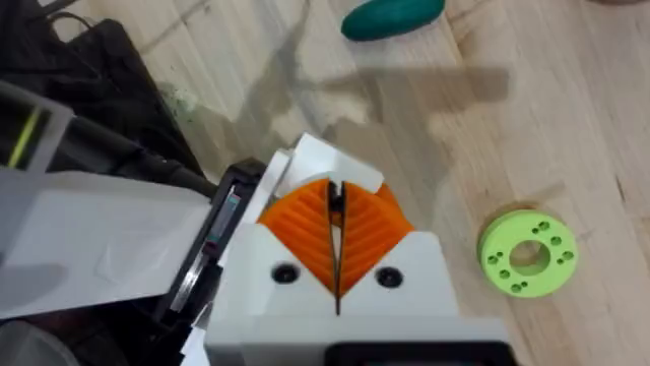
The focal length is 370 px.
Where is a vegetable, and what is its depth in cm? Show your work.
Pixel: (391, 16)
Edge pixels: (342, 20), (434, 20)
Size in the image = 434 − 342 = 92 px
Real size ≈ 7.9 cm
Depth = focal length × real size / size in the image = 370 × 7.9 / 92 = 31.8 cm
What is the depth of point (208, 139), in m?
0.39
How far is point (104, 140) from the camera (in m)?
0.21
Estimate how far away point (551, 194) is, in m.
0.35
